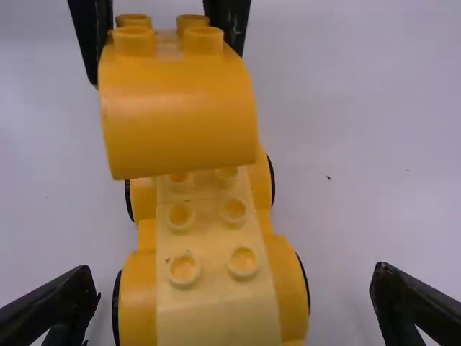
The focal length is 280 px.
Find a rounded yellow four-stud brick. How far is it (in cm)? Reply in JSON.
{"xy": [176, 108], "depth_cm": 5.8}
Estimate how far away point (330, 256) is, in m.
0.125
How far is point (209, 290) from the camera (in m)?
0.067
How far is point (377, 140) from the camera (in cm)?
17.4
